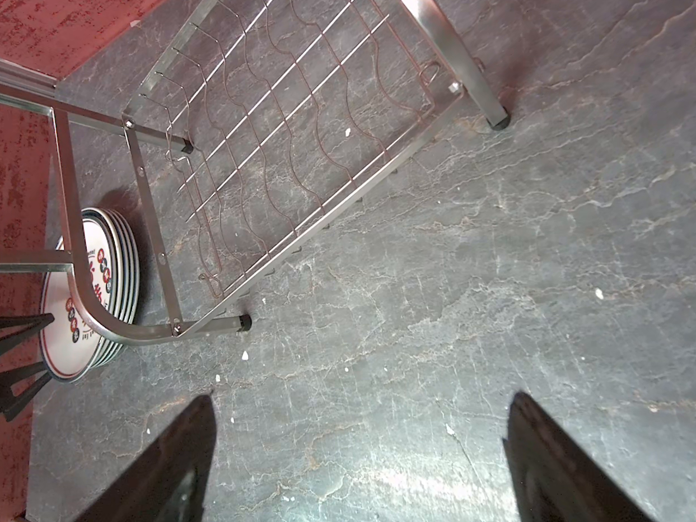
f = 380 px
Q1. Fingertips: closer than 500 mm to the dish rack near (314, 72)? Write 1 for yes and 0 for no.
A1. 1

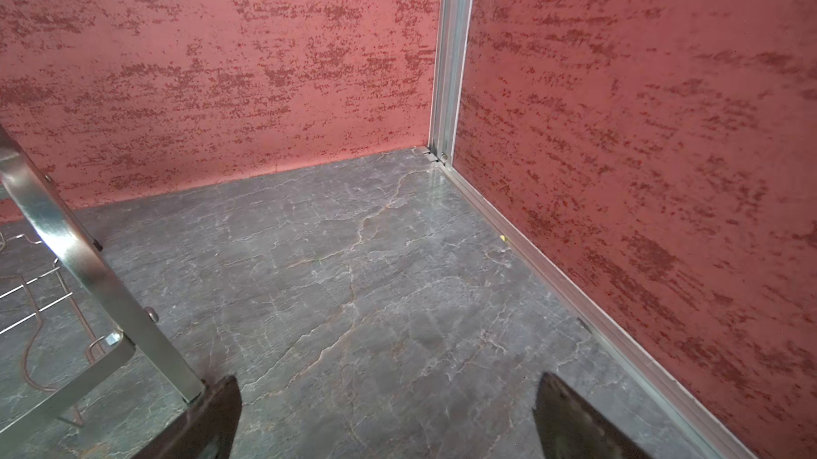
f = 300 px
Q2. Fingertips: closer than 310 mm to the dish rack near (26, 186)? Write 1 for yes and 0 for no.
A2. 1

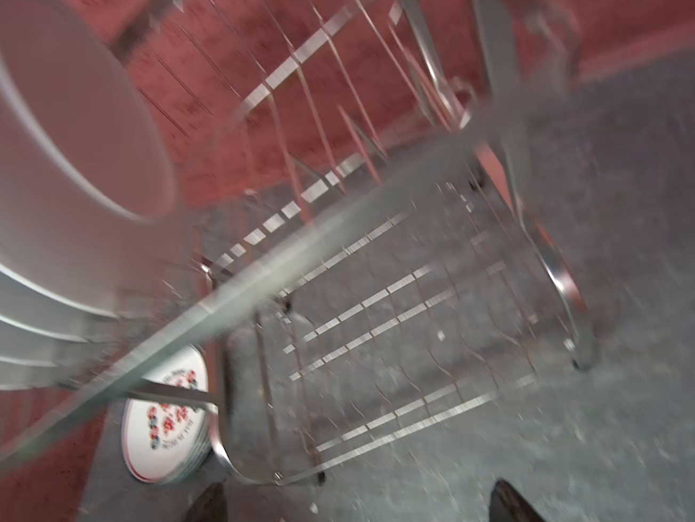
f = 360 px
Q3. Fingertips: closer than 200 mm to the dish rack near (374, 298)? Write 1 for yes and 0 for no.
A3. 0

